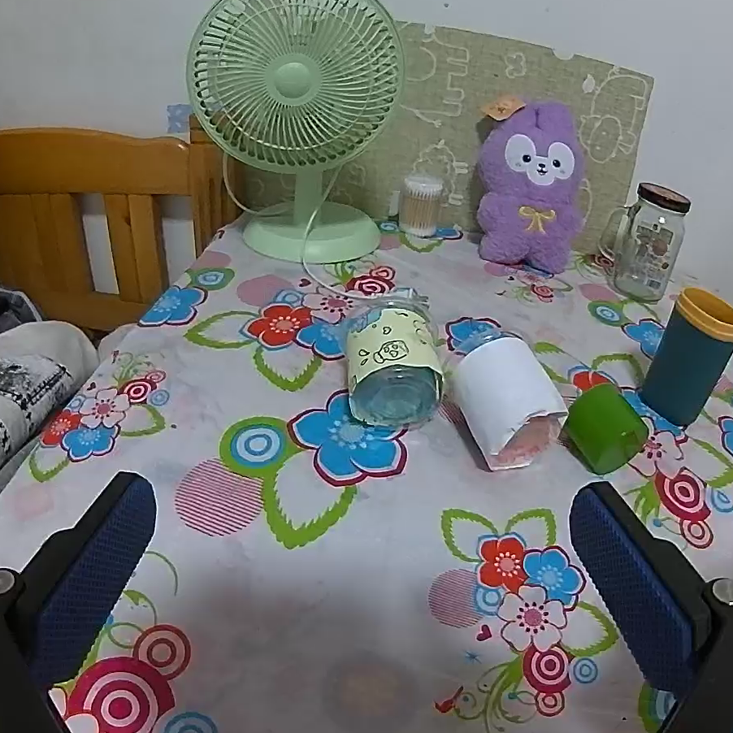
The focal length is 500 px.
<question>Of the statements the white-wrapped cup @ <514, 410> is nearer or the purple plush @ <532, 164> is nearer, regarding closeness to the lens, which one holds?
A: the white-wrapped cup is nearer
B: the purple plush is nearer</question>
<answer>A</answer>
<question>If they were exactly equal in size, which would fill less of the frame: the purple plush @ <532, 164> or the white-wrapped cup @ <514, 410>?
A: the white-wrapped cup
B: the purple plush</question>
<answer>B</answer>
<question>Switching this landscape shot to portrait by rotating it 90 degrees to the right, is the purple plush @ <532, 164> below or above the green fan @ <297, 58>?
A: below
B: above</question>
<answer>A</answer>
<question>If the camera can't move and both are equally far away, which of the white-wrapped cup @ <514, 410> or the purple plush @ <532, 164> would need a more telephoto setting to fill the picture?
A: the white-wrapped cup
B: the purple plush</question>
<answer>A</answer>
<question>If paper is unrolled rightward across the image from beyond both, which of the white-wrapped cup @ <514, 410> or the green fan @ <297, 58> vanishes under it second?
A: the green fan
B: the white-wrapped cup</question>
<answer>B</answer>
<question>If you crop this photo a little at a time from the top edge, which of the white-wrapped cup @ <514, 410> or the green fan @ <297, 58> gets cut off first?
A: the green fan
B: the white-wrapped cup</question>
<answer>A</answer>
